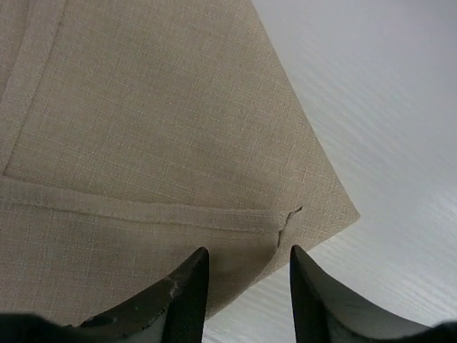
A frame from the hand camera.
With respect to the gripper, is the cloth at (148,109) located on the left or on the right? Reply in plain English. Left, no doubt.
What's the remaining forward stroke to the cloth at (148,109)? Reply in plain English. Around 5.8 centimetres to go.
